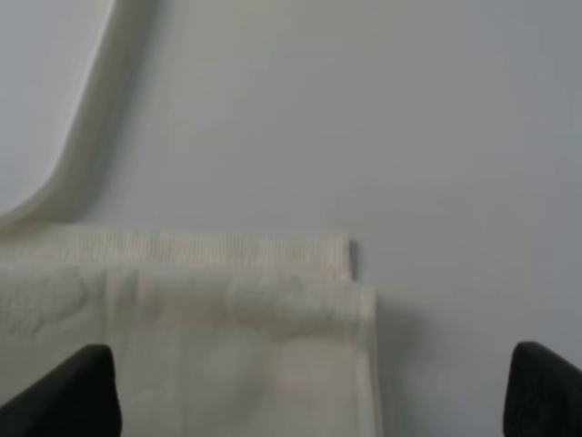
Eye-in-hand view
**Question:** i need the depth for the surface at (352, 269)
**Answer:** 23.6 cm

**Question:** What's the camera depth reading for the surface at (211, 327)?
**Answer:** 21.9 cm

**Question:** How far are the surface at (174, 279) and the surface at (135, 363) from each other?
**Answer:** 3.5 cm

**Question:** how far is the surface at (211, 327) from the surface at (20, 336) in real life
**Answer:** 7.1 cm

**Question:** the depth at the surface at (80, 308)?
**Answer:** 21.7 cm

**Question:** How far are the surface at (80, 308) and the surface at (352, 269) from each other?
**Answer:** 11.0 cm

